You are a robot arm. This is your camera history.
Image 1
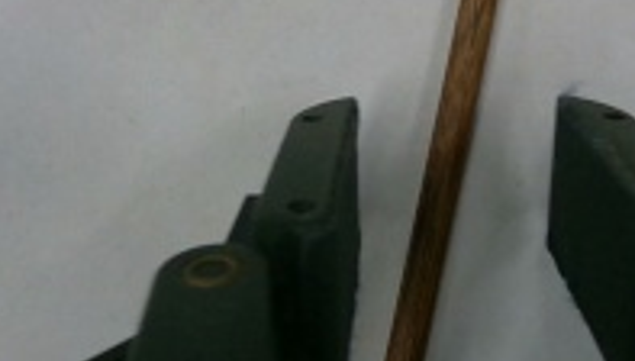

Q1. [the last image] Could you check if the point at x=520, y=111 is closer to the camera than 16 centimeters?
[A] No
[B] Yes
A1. [B] Yes

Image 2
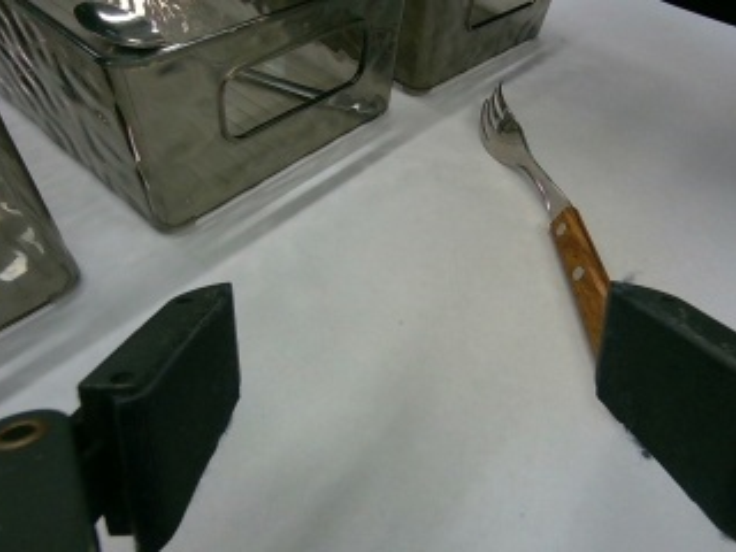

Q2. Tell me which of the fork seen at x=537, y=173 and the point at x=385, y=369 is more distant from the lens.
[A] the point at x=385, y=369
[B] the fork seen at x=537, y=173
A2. [B] the fork seen at x=537, y=173

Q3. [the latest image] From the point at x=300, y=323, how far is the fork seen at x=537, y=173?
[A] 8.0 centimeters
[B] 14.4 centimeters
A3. [B] 14.4 centimeters

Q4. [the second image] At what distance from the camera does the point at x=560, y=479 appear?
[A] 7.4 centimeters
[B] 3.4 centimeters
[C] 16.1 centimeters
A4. [C] 16.1 centimeters

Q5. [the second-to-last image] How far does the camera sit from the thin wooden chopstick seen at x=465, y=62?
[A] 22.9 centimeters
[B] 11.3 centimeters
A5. [B] 11.3 centimeters

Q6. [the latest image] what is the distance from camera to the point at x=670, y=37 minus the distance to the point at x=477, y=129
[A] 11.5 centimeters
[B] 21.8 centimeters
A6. [A] 11.5 centimeters

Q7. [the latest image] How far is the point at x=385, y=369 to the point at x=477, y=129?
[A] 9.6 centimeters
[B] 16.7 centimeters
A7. [B] 16.7 centimeters

